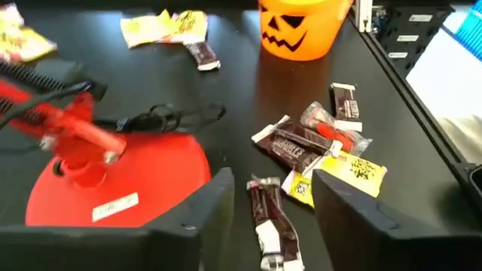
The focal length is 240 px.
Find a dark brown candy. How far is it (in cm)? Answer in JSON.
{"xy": [273, 220], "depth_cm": 21.0}
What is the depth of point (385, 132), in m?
0.279
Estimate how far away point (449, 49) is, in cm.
193.6
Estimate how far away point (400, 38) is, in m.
0.539
